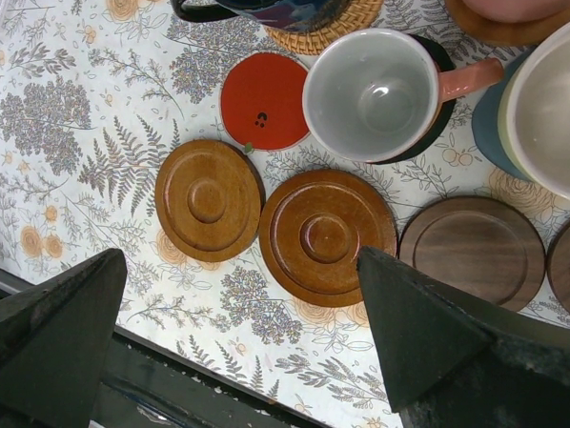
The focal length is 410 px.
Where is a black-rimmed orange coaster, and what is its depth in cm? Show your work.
Position in the image: (263, 87)
Edge pixels: (263, 53), (265, 150)
Size in the image = sqrt((265 - 263)**2 + (150 - 53)**2) = 97 px
True size ~ 7.7 cm
Distance = focal length * true size / size in the image = 410 * 7.7 / 97 = 32.5 cm
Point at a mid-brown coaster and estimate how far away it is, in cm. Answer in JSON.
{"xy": [302, 42], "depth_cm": 31.0}
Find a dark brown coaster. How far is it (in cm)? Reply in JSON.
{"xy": [470, 239], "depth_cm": 27.9}
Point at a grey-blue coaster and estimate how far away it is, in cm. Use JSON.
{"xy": [484, 113], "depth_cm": 26.7}
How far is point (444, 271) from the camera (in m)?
0.289
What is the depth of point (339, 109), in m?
0.263
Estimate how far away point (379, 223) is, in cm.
30.1
